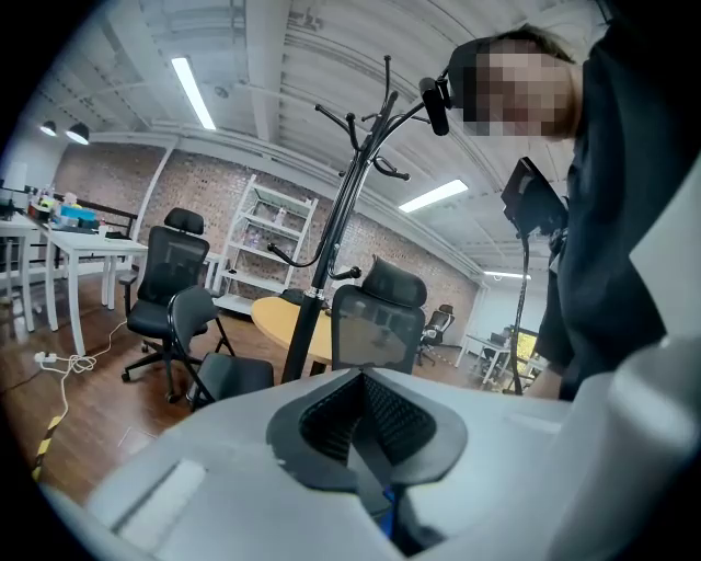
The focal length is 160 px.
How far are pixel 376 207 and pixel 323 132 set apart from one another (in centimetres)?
159.4

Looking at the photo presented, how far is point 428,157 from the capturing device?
1798 mm

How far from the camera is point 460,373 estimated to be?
2.681 metres

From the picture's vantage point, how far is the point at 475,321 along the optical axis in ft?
14.451

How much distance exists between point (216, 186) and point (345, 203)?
322.5 cm

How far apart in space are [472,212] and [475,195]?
0.274 m

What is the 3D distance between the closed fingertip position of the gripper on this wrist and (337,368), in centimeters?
46.8

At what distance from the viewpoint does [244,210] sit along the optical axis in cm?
226.4

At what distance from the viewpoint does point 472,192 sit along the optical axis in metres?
2.067

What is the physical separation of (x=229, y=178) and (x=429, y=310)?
515.5 cm

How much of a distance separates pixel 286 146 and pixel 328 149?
0.843 m

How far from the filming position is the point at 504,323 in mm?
3577

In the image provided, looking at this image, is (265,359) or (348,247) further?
(348,247)

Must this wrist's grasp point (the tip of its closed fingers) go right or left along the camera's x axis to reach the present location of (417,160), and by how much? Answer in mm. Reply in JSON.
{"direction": "right", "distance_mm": 861}

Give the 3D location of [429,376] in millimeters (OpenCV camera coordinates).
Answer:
(1171, 1483, 2297)

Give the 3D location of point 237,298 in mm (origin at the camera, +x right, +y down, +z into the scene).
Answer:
(-1874, 241, 2268)

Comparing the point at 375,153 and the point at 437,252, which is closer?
the point at 375,153

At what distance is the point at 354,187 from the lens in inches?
14.55

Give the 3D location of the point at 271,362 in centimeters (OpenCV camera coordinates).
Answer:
(-85.6, 79.5, 146.3)

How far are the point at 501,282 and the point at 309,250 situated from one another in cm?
522.9

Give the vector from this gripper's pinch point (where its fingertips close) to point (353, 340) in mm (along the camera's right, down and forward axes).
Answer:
(-18, 146, 448)

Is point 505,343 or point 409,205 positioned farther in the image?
point 505,343

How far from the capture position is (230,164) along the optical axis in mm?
2079

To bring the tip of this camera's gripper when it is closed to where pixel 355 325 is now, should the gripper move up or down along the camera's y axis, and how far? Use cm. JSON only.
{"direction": "down", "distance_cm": 9.7}

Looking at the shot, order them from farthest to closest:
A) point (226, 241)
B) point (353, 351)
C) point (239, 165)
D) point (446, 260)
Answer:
point (446, 260), point (239, 165), point (226, 241), point (353, 351)

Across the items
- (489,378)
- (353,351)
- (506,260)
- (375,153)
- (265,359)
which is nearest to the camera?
(375,153)

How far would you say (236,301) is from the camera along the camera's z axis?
83.33 inches
